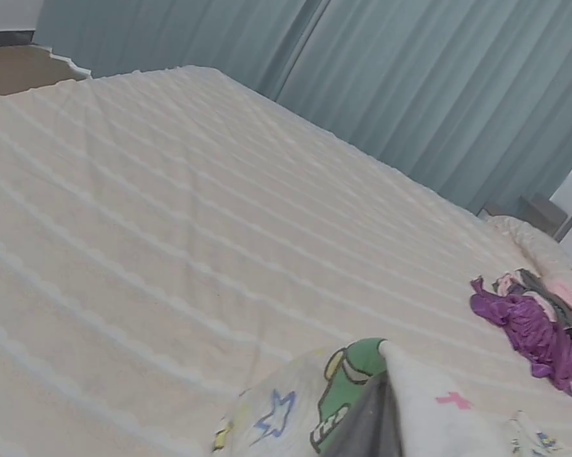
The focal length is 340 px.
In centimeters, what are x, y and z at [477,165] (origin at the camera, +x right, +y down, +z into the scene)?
(100.4, -33.9, 157.4)

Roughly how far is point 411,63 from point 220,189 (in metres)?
1.27

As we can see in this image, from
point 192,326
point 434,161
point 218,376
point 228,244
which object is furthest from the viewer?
point 434,161

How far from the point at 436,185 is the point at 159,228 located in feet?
5.08

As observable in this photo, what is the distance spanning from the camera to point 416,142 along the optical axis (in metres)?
1.59

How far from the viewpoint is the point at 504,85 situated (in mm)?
1357

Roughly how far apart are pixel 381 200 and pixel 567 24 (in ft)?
4.86

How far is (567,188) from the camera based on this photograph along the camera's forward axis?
1.50 metres

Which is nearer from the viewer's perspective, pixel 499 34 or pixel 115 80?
pixel 115 80

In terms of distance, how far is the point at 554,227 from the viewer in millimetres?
1447

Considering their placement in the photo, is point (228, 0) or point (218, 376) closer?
point (218, 376)

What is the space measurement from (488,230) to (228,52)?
1.50 metres

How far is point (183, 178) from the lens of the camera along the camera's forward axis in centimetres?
62.5

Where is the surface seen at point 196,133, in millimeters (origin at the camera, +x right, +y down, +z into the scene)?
(-218, -217, 803)

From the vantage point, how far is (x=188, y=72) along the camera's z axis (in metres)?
1.19

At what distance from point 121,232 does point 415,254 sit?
0.63 meters

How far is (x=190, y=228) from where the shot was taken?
0.53 meters

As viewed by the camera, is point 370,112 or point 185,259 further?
point 370,112

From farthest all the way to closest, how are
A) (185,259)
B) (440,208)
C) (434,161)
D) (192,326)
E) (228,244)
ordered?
(434,161) > (440,208) > (228,244) > (185,259) > (192,326)

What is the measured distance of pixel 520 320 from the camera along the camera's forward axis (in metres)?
0.61

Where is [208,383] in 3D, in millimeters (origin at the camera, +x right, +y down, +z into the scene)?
(-83, 152, 334)

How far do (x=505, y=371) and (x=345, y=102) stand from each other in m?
1.41

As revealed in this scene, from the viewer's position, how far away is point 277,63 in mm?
1565
